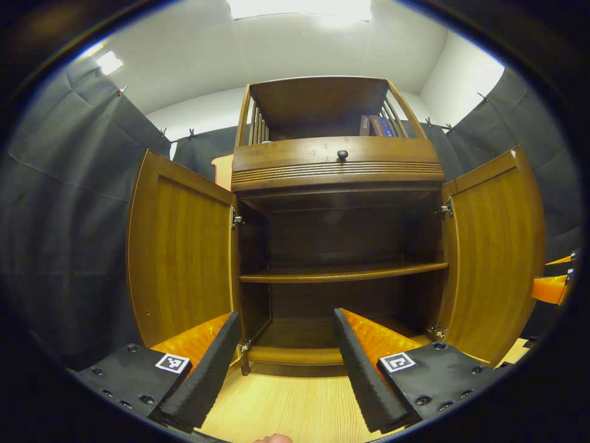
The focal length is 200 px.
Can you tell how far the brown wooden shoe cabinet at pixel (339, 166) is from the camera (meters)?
0.446 meters or so.
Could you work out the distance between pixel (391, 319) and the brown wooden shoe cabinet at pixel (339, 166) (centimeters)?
Just about 69.0 centimeters.
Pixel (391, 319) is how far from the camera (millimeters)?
Maybe 638 millimeters.
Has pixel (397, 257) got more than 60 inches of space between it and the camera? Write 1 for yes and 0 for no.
0
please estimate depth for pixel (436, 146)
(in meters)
Close to 0.962 meters.
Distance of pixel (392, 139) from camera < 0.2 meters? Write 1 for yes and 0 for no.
0
